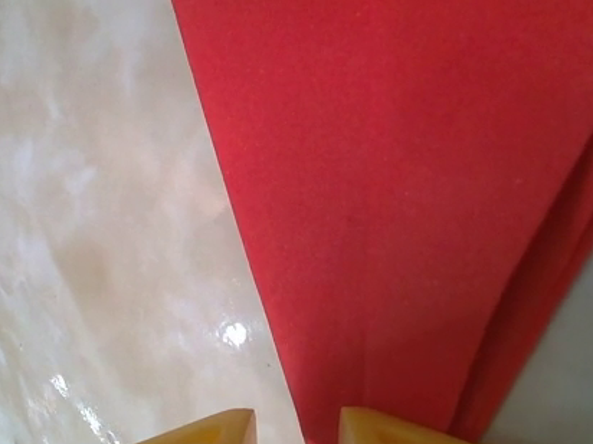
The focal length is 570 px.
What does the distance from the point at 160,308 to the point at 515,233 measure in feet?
0.262

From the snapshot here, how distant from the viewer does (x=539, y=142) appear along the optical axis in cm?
6.8

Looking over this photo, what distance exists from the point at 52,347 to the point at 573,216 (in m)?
0.142

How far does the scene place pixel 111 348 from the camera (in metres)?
0.139

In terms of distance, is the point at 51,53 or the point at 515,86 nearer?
the point at 515,86

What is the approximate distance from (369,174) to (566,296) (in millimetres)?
31

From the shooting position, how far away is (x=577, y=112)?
0.065m

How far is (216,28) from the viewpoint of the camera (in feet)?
0.326

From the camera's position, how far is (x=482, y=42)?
7.0 cm

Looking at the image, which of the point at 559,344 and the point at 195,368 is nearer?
the point at 559,344

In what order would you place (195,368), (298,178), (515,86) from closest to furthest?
(515,86) < (298,178) < (195,368)

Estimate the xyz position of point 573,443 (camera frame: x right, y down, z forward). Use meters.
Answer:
(0.035, 0.028, 0.072)

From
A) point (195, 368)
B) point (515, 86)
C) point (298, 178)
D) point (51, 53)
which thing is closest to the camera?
point (515, 86)

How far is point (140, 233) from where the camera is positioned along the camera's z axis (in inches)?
4.94

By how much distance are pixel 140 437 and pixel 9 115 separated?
9.5cm

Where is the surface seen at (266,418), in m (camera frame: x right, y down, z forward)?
(-0.006, 0.037, 0.107)

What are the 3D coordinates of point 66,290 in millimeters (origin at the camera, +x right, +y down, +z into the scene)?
(-61, 18, 149)

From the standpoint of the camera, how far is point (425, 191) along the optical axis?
7.9 cm

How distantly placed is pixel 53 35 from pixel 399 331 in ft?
0.364

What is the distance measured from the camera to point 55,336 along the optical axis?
0.517 feet

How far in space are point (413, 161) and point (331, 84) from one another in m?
0.018

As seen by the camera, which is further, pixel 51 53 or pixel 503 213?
pixel 51 53

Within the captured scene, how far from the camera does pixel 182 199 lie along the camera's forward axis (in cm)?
11.5
